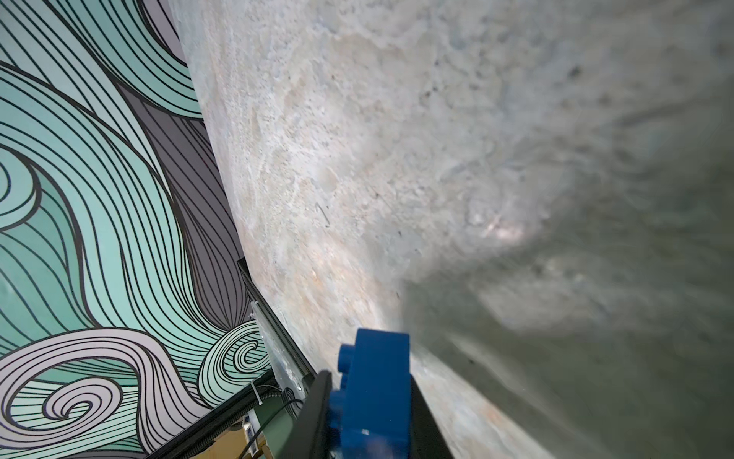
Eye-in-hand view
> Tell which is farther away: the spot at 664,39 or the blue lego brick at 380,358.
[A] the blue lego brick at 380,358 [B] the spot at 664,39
A
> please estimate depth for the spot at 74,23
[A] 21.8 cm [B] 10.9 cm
A
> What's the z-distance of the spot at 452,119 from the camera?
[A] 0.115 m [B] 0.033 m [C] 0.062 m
C
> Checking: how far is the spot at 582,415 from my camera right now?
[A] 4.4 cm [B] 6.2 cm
B
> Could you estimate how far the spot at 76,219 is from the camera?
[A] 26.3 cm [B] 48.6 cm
A
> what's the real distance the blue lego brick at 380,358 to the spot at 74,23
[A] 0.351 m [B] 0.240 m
A
